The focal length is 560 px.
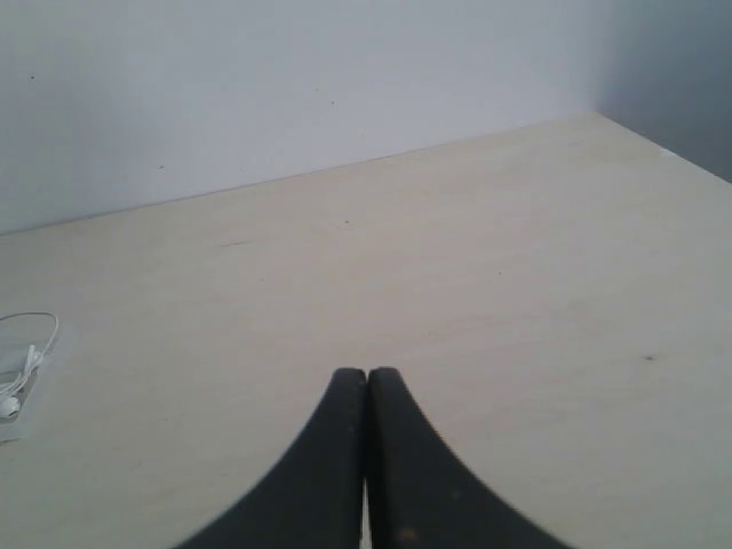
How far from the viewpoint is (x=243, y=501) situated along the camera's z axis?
0.231ft

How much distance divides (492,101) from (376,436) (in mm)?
659

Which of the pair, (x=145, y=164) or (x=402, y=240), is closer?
(x=402, y=240)

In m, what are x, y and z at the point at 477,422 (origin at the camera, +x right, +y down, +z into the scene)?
(0.069, 0.103, 0.345)

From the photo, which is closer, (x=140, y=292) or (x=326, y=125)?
(x=140, y=292)

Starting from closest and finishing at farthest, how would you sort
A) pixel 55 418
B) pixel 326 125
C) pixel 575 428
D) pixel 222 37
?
pixel 575 428 → pixel 55 418 → pixel 222 37 → pixel 326 125

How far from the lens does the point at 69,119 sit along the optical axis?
0.615 metres

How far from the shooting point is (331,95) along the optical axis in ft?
2.140

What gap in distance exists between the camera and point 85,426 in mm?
388

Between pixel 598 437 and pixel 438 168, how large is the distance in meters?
0.396

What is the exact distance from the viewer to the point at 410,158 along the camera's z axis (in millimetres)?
695

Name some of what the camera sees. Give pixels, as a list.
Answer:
- cable [29, 365]

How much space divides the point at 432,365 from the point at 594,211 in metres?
0.251

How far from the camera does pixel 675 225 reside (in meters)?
0.495

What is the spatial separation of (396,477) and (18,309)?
1.797 ft

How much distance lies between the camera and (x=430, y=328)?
0.423m

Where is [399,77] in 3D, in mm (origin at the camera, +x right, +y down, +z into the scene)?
(41, -204, 655)

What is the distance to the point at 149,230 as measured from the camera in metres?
0.629
